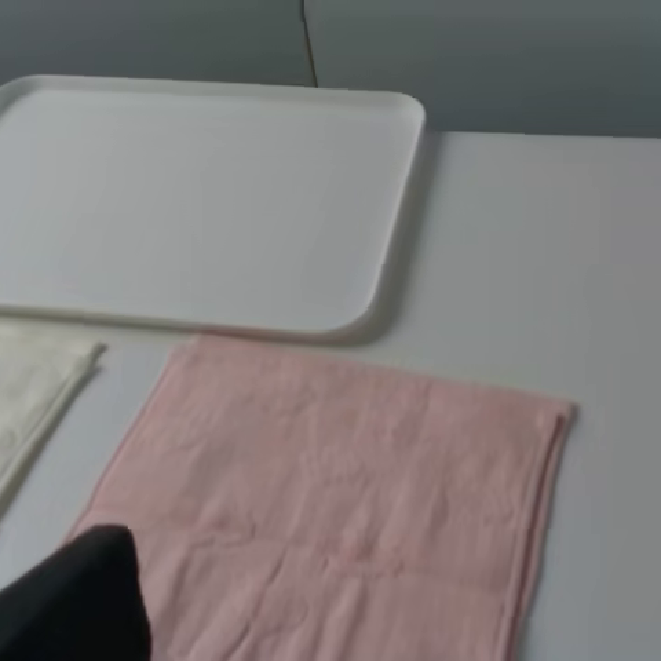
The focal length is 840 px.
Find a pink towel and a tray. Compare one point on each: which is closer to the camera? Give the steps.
Pink towel: at (340, 508), depth ≈ 45.1 cm
Tray: at (203, 205), depth ≈ 60.2 cm
Compare the depths: 45.1 < 60.2
Closer: pink towel
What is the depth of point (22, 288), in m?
0.555
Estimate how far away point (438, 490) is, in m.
0.456
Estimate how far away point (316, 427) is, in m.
0.484
